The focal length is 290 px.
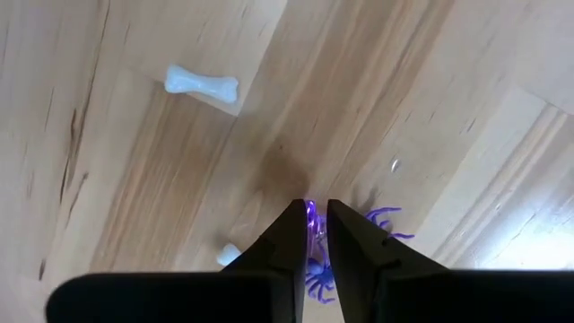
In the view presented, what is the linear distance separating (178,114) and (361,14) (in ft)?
0.25

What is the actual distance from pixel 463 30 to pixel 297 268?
0.10m

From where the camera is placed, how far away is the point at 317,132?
0.368 ft

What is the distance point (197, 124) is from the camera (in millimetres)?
109

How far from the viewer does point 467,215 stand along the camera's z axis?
0.12 metres

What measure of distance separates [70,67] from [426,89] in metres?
0.13

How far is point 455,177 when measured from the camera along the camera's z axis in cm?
12.0

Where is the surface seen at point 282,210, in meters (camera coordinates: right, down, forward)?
(-0.004, 0.020, 0.120)

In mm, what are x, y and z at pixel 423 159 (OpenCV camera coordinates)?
(53, -1, 117)

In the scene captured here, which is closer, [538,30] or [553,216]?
[538,30]

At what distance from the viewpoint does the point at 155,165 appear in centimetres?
11.2

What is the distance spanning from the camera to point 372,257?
64 millimetres

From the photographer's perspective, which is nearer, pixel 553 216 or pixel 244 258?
pixel 244 258

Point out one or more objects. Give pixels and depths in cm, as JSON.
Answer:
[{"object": "tiny purple plastic spider", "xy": [321, 274], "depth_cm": 12.5}, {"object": "white bone", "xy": [202, 84], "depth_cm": 10.5}]

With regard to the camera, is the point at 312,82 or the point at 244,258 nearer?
the point at 244,258

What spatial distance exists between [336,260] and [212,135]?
0.06 m

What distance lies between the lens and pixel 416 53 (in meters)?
0.11

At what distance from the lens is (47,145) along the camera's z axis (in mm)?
108
